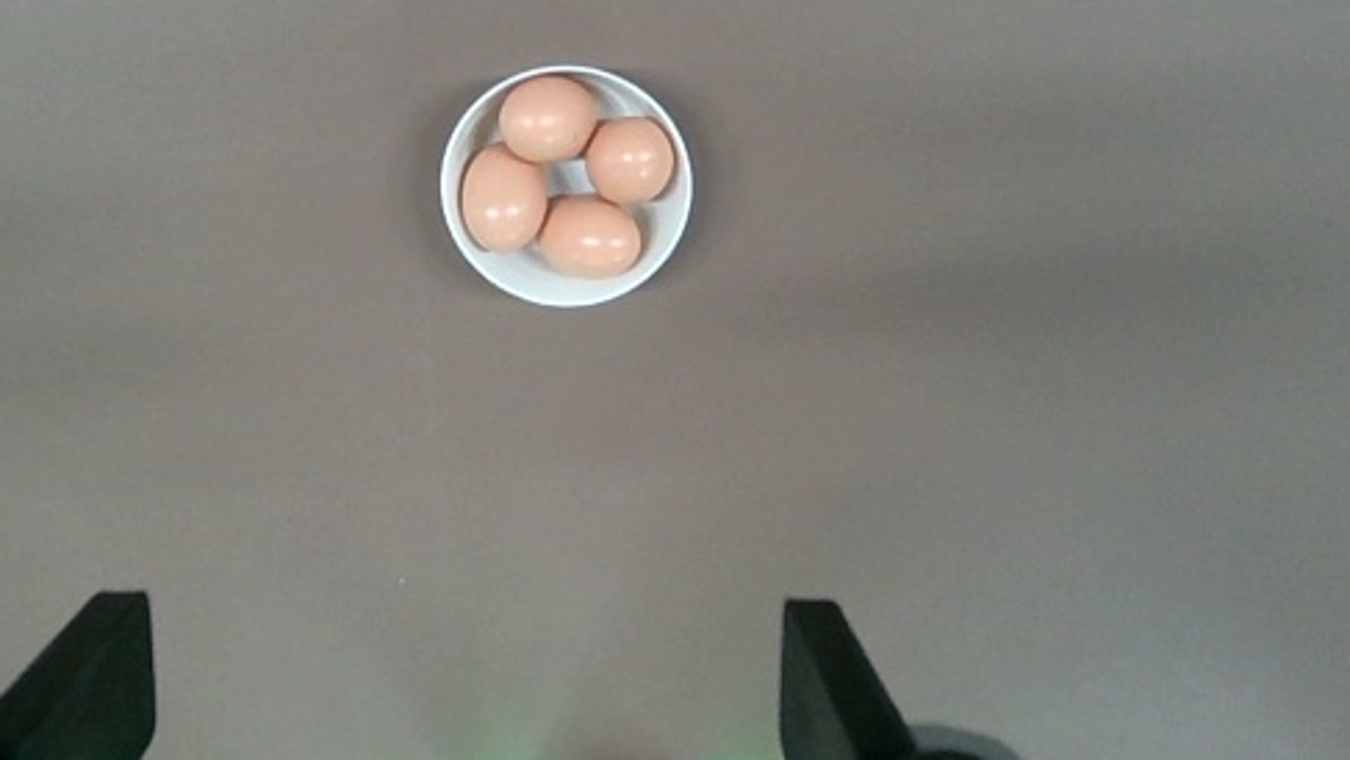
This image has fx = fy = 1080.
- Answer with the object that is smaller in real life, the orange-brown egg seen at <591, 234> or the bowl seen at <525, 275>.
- the orange-brown egg
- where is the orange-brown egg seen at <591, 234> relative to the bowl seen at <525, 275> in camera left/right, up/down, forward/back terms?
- right 3.2 cm, then up 2.1 cm, then back 1.9 cm
